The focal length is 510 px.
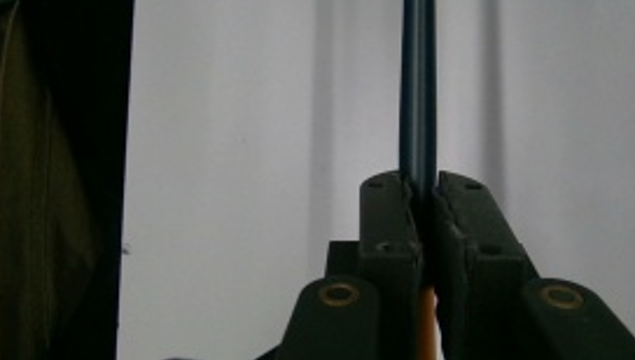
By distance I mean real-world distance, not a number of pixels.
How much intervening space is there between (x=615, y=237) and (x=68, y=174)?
10.82 inches

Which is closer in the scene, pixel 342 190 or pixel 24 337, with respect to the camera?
pixel 342 190

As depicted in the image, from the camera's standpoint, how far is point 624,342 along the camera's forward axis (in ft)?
0.187

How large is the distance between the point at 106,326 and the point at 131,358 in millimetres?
122

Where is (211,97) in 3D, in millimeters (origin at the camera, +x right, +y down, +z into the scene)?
(-39, -31, 194)

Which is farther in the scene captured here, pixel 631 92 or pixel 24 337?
pixel 24 337

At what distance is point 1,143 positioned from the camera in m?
0.279

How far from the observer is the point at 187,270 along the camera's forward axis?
7.23 inches

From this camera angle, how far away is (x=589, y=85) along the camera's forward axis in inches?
6.81

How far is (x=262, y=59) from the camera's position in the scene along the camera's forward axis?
0.194 metres

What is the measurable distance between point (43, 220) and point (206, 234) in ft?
0.469

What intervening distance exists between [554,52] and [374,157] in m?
0.077

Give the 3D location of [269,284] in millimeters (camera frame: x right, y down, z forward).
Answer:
(-16, 36, 178)

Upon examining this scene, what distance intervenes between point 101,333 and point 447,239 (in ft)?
0.847

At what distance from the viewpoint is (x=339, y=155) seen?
0.183 m

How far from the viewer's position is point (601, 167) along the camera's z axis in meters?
0.167

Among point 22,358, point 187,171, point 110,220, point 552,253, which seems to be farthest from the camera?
point 110,220

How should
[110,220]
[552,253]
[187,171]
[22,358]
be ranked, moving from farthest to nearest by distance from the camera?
[110,220], [22,358], [187,171], [552,253]

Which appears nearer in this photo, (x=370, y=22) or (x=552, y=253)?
(x=552, y=253)

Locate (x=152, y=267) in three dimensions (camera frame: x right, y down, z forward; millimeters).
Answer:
(-57, 31, 186)

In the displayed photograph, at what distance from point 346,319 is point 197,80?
0.150 m

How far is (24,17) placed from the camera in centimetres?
31.3

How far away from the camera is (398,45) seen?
0.614ft
